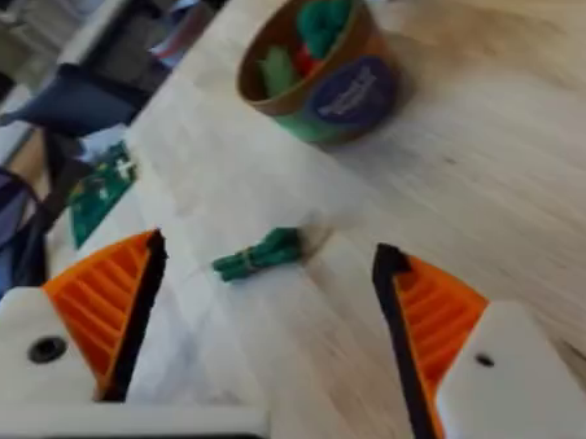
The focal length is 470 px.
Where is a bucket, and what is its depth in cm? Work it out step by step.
Location: (337, 104)
Edge pixels: (276, 119), (374, 21)
Apparent size = √((374 - 276)² + (119 - 21)²) = 139 px
True size ≈ 11.5 cm
Distance = focal length · true size / apparent size = 470 · 11.5 / 139 = 38.9 cm
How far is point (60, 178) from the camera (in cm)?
114.4
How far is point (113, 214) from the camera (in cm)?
76.4
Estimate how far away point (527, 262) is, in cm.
30.1
